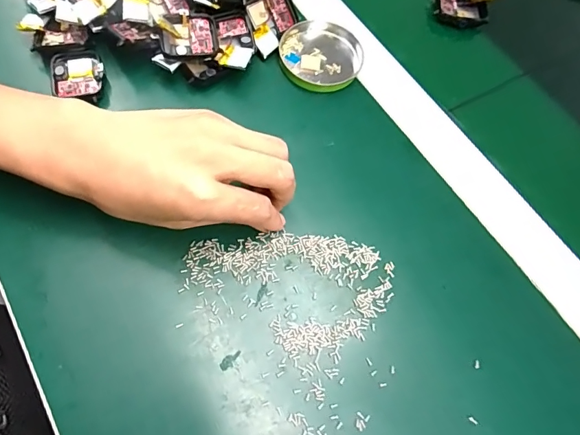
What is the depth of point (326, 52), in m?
0.334
